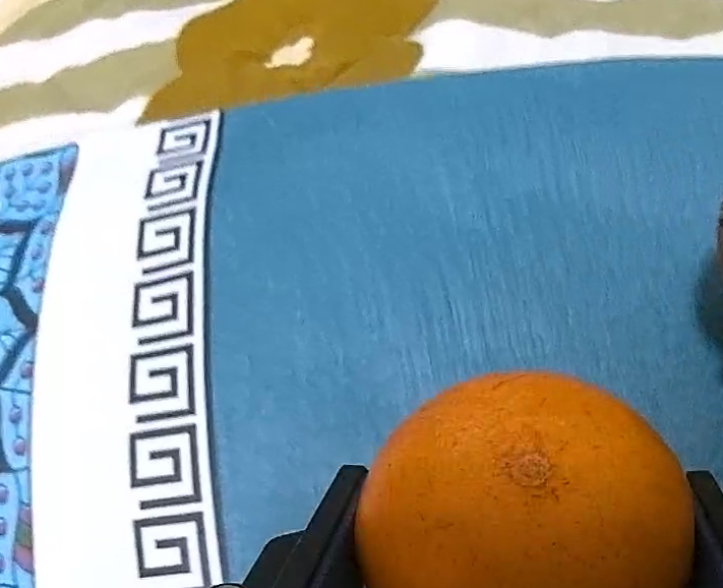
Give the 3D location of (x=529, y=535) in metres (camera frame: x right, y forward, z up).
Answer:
(0.022, 0.078, -0.033)

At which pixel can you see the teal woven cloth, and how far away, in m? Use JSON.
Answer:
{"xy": [431, 228], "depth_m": 0.194}

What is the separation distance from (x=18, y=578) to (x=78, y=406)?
0.186 ft

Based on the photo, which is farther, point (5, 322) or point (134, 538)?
point (5, 322)

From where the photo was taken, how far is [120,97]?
0.555 metres

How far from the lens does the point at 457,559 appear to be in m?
0.079

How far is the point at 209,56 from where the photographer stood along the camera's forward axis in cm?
55.4

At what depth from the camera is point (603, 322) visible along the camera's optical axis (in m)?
0.169

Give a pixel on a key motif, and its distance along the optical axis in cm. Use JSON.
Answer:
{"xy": [177, 350], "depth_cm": 18.4}

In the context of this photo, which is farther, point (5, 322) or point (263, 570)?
point (5, 322)

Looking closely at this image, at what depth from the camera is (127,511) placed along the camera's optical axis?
161 millimetres

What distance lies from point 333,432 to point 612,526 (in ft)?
0.316

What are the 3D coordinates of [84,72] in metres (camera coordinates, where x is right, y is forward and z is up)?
(-0.301, 0.583, 0.225)

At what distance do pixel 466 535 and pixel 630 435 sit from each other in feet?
0.105

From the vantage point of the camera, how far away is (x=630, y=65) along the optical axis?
22.7 cm

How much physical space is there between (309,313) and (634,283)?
97 mm

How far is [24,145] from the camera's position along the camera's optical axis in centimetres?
54.8

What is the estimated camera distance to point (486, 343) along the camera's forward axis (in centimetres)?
17.2

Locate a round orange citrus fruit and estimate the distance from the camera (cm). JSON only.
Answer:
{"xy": [525, 535], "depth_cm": 7.8}

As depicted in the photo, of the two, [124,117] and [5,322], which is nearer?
[5,322]
